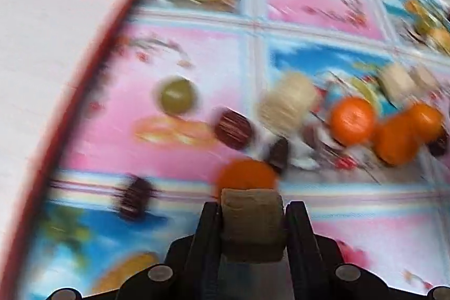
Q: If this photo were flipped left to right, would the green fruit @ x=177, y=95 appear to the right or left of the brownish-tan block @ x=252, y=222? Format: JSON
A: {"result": "right"}
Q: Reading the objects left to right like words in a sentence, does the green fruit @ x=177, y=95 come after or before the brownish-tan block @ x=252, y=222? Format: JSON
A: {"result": "before"}
